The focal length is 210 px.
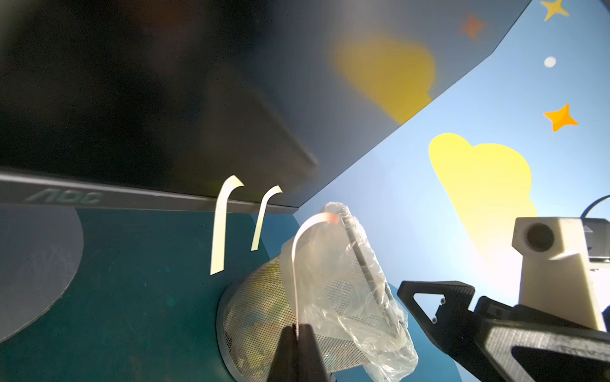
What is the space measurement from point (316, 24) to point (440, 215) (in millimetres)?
595

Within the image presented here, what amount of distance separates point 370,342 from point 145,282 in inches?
11.63

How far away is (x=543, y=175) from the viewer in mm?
495

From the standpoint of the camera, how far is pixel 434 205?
1.839 ft

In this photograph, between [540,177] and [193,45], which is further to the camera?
[540,177]

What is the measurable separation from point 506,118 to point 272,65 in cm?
66.2

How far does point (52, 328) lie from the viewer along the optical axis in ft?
0.642

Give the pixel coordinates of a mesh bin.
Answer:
(264, 314)

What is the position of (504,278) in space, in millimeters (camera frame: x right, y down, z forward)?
(497, 171, 520)

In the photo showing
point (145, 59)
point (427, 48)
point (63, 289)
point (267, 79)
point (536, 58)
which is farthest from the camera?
point (536, 58)

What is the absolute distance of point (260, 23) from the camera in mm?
78

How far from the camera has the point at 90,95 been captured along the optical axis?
0.068 m

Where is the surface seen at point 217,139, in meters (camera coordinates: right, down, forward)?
(-0.046, -0.032, 0.115)

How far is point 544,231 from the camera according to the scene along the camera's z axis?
0.580 feet

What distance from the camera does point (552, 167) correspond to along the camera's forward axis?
0.489m

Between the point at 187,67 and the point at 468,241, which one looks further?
the point at 468,241

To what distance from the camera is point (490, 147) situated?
520 millimetres

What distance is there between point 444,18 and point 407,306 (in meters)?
0.218
